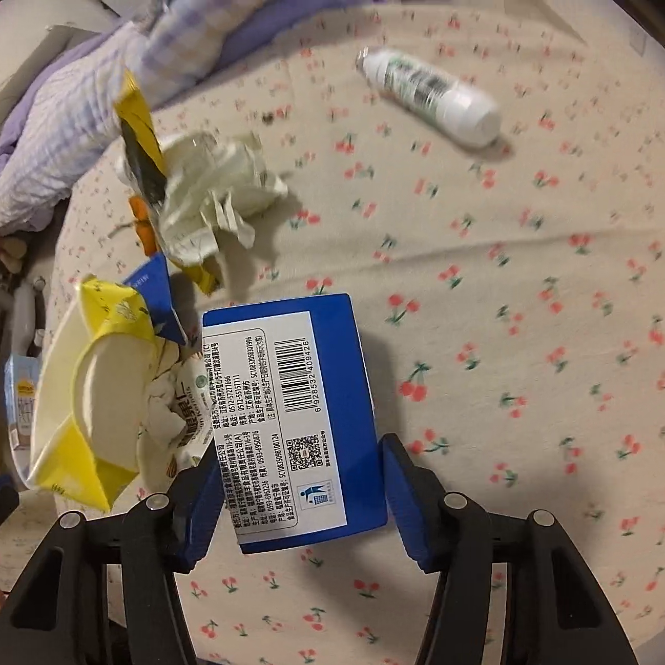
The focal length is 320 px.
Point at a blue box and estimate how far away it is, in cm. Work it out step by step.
Position in the image: (292, 406)
Endpoints: (214, 435), (372, 408)
Span in the image = sqrt((372 - 214)^2 + (435 - 408)^2) = 160 px
True span: about 5.6 cm
Depth = focal length * true span / span in the image = 320 * 5.6 / 160 = 11.2 cm
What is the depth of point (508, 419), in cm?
12.2
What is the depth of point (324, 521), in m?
0.101
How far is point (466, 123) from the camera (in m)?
0.121
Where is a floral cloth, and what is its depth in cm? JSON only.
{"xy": [534, 304], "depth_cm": 12.4}
